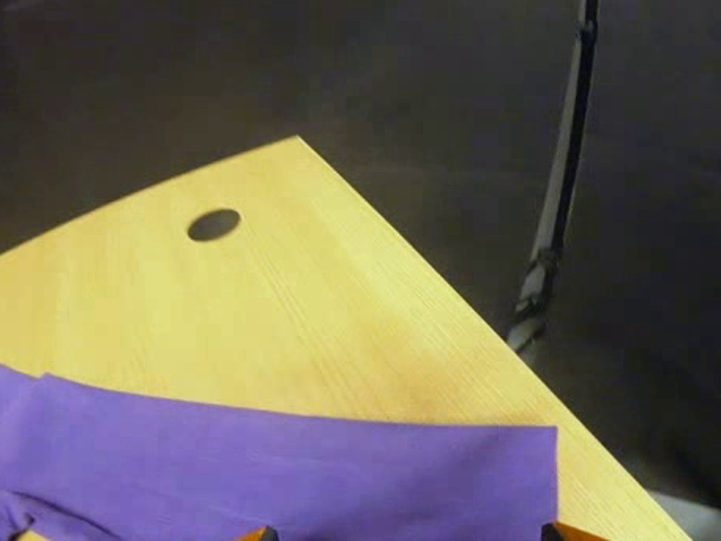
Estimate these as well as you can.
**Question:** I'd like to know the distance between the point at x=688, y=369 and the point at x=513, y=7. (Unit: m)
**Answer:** 0.671 metres.

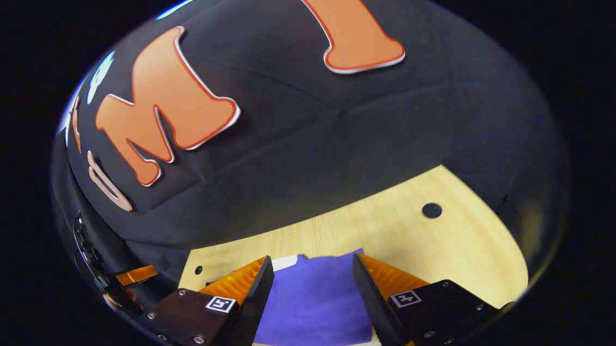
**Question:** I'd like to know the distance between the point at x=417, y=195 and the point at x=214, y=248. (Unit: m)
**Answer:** 0.755 metres.

